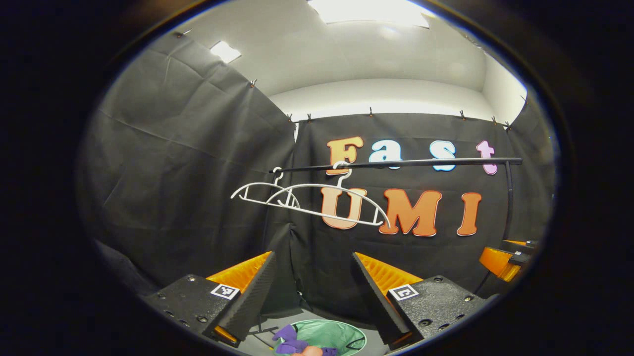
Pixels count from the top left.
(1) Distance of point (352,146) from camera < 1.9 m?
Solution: Yes
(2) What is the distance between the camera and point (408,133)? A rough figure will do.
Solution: 0.90 m
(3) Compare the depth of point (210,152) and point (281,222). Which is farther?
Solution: Point (281,222)
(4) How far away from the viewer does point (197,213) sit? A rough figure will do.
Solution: 0.52 m
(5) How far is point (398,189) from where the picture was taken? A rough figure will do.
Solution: 0.84 m
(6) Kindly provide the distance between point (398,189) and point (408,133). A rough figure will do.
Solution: 0.46 m
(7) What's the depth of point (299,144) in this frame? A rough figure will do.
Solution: 1.24 m
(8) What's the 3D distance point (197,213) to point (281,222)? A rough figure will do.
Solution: 0.56 m
